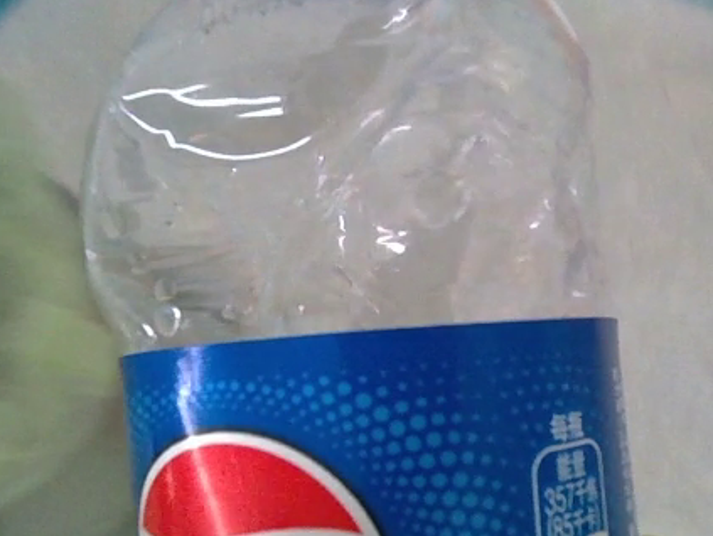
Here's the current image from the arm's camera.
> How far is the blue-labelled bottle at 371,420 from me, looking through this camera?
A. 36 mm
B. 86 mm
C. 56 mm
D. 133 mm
C
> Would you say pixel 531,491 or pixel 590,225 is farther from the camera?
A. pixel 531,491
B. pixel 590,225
B
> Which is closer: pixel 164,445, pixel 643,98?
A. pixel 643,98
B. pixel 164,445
B
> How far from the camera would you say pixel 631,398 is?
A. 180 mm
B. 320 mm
B
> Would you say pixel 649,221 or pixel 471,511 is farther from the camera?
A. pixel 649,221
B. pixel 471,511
A
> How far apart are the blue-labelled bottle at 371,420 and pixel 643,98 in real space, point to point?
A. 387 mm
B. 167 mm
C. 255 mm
A
